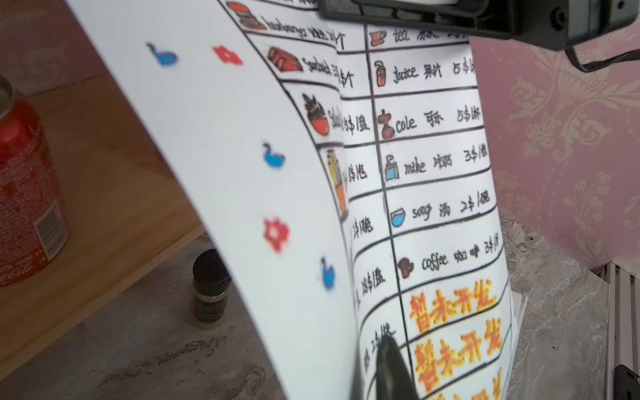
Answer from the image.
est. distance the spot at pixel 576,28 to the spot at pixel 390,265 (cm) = 10.9
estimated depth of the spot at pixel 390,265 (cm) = 15.7
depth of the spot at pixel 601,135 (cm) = 59.4
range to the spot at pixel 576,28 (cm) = 11.1
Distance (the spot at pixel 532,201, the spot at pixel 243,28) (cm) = 78.7
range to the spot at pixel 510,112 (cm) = 67.0
